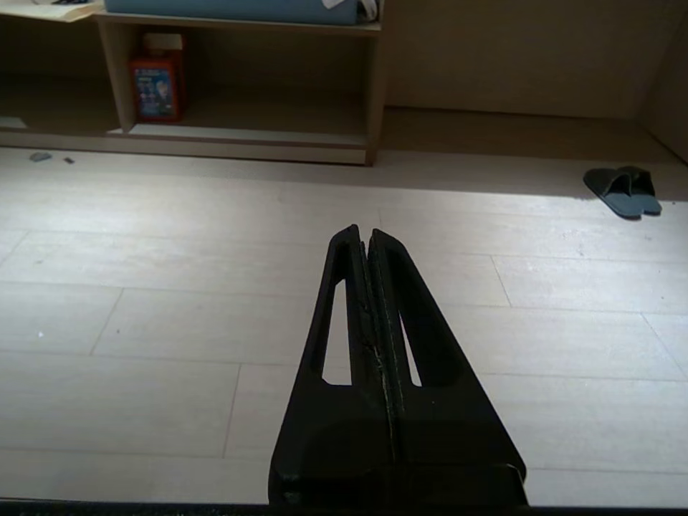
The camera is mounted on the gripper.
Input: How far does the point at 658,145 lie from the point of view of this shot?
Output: Around 1.84 meters.
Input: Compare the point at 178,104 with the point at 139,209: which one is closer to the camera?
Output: the point at 139,209
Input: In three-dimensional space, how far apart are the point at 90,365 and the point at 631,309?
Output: ~1.20 meters
